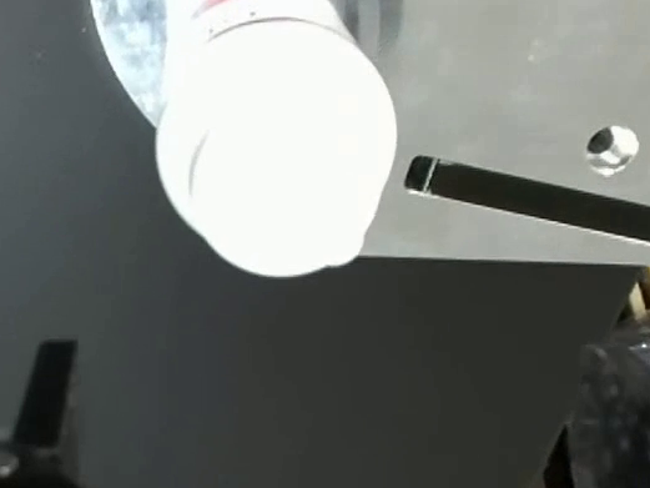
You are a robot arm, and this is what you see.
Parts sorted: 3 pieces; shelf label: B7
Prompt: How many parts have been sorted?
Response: 3 pieces

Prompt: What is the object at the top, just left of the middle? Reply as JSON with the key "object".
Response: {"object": "rounded white object, like a bottle or cap"}

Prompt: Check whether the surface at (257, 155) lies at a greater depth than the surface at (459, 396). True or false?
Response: False.

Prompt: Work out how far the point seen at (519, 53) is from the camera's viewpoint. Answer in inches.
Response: 11.4 inches or so.

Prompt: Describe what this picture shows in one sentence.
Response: A brightly lit, rounded white object stands out against a light grey panel with a long dark slot and a round hole, with darker grey surfaces around it.

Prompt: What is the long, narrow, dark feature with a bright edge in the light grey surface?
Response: It looks like a slot

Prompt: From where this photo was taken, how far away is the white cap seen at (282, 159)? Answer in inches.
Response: That's 7.5 inches.

